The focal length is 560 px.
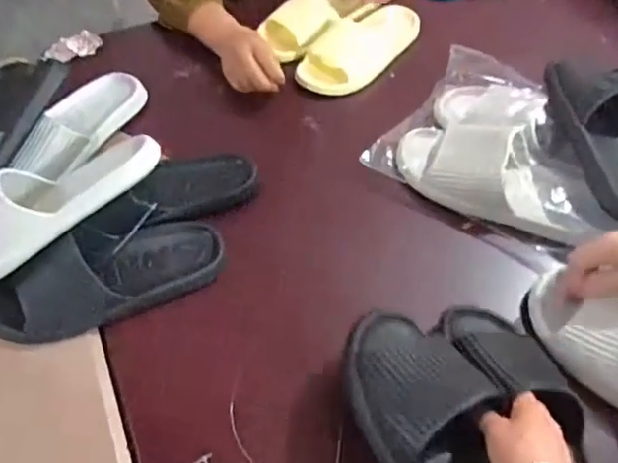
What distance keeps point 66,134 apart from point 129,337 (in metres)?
0.271

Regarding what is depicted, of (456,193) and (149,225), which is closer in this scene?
(149,225)

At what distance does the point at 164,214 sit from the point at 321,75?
13.44 inches

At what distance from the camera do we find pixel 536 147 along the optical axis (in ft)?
2.369

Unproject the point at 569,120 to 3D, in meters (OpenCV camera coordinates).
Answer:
(0.318, -0.136, 0.710)

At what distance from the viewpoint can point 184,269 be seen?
649 mm

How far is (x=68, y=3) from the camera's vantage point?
2.033 metres

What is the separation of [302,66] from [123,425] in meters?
0.560

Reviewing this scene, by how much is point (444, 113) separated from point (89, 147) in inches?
19.34

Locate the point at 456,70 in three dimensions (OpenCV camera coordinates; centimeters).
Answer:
(21.1, -23.2, 81.9)

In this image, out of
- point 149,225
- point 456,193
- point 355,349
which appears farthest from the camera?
point 456,193

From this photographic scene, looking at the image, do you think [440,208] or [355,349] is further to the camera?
[440,208]

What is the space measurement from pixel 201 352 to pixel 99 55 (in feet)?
1.757

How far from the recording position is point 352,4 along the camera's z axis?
2.943ft

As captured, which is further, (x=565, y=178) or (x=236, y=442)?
(x=565, y=178)

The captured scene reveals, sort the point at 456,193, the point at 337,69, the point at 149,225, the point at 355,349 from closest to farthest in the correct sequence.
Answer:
the point at 355,349 < the point at 149,225 < the point at 456,193 < the point at 337,69

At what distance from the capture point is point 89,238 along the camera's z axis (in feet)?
1.984

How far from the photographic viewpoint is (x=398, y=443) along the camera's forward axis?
47.1 cm

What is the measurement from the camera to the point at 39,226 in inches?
22.18

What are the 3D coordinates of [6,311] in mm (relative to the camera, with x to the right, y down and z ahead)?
(-333, 88, 593)

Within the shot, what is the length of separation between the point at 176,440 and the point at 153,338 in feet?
0.374

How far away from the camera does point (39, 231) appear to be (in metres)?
0.564

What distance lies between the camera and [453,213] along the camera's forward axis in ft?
2.409
